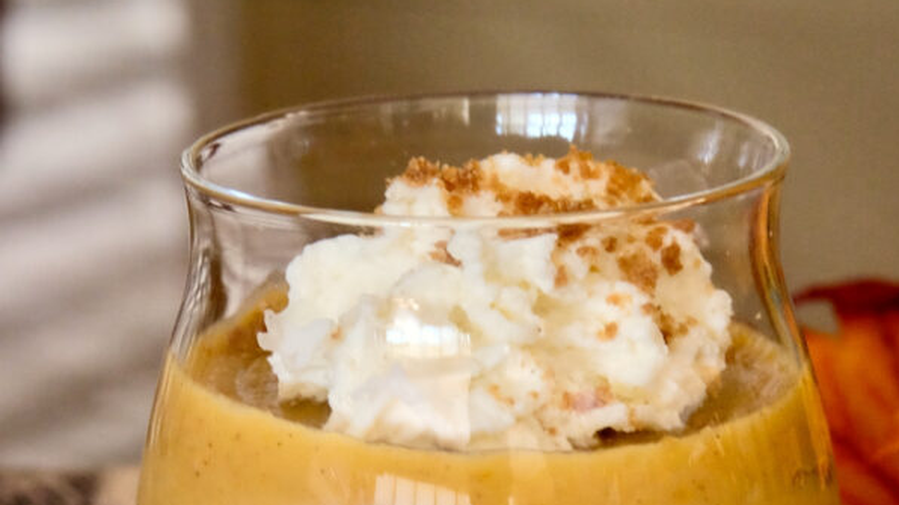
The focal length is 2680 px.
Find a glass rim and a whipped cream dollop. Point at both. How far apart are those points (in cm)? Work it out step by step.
Glass rim: at (475, 222), depth ~ 28.5 cm
Whipped cream dollop: at (504, 309), depth ~ 29.4 cm
Difference in the image plane ~ 0.9 cm
Depth difference = 29.4 - 28.5 = 0.9 cm
Straight-line distance = sqrt(difference in the image plane**2 + depth difference**2) = sqrt(0.9**2 + 0.9**2) = 1.3 cm
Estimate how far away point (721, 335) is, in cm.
31.3
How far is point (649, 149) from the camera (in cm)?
34.9
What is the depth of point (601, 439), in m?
0.299
